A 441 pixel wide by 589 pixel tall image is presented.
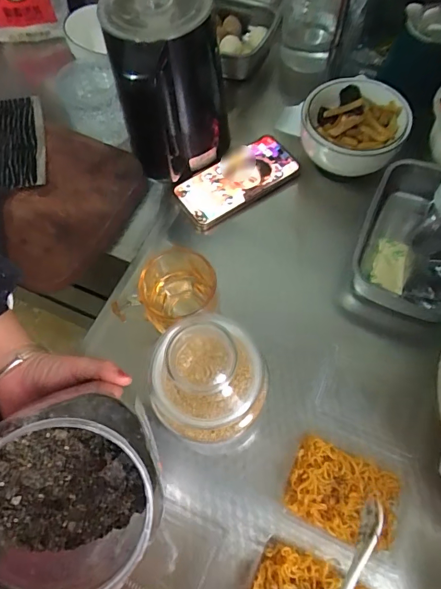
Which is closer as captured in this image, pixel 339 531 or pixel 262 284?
pixel 339 531

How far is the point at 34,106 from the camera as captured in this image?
1.972ft

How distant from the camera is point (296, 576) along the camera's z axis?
13.50 inches

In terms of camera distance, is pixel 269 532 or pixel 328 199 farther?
pixel 328 199

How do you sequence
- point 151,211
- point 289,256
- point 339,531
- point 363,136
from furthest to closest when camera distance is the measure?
1. point 289,256
2. point 151,211
3. point 363,136
4. point 339,531

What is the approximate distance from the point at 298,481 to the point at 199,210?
0.32 m

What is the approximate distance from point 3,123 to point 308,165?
42.4cm

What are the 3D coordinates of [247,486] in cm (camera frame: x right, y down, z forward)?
(2.6, 18.4, 39.4)

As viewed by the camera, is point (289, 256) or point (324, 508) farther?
point (289, 256)

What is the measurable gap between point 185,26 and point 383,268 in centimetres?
32.8

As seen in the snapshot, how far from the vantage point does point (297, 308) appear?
109.0 centimetres

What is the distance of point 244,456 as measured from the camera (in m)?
0.41

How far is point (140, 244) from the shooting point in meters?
0.52

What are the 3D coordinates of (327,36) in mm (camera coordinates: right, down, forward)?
(161, -389, 622)

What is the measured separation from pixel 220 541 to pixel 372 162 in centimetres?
43.1

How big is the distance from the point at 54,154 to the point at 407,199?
461mm

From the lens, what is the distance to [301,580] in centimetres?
34.1

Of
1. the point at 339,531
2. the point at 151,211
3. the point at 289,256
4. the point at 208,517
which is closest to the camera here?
the point at 339,531

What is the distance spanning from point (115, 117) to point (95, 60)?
0.09 meters

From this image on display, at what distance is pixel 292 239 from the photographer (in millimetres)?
1016

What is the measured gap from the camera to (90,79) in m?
0.56

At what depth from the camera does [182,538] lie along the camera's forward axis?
38.0cm

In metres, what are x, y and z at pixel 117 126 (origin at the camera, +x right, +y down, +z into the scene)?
(-0.141, -0.229, 0.562)
